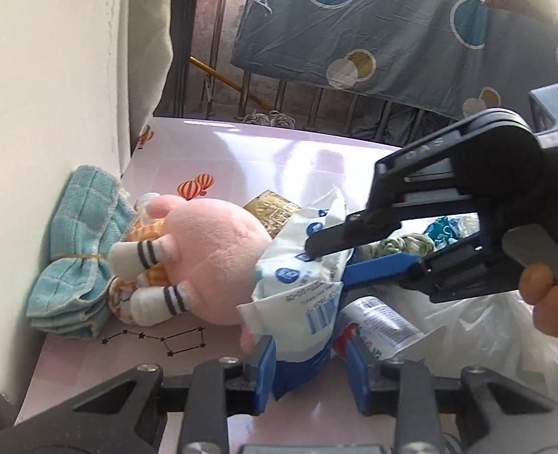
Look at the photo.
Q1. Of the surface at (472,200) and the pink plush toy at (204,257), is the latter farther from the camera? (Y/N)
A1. Y

